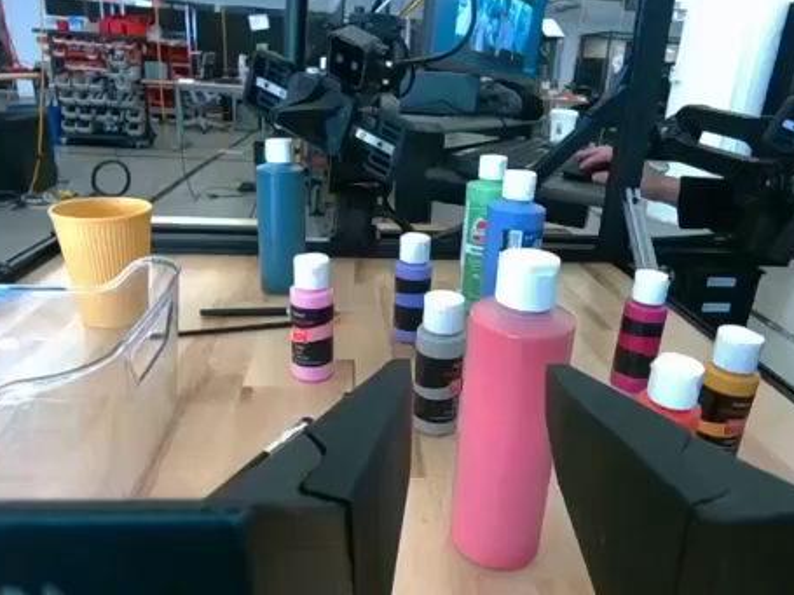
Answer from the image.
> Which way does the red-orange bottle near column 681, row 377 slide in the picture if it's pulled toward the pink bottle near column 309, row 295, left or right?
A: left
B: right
A: left
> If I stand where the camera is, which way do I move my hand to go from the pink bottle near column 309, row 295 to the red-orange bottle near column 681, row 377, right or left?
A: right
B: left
A: right
